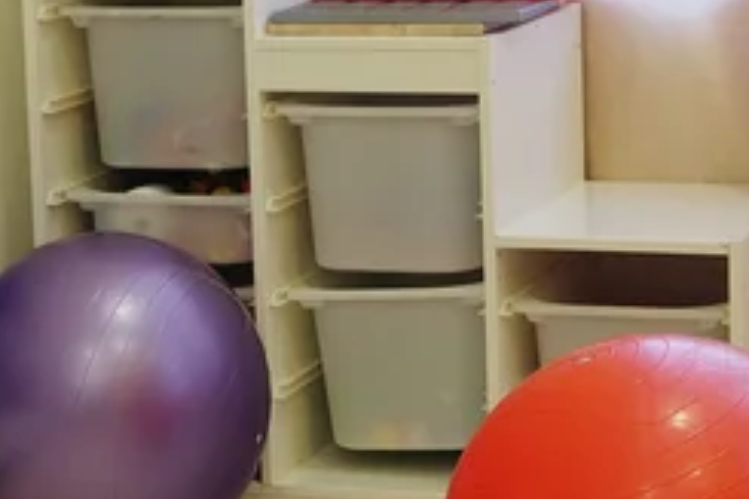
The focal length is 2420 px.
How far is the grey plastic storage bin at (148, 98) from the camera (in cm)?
360.4
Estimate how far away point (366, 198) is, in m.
3.48
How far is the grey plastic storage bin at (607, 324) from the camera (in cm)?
340.6
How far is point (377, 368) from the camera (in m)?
3.54
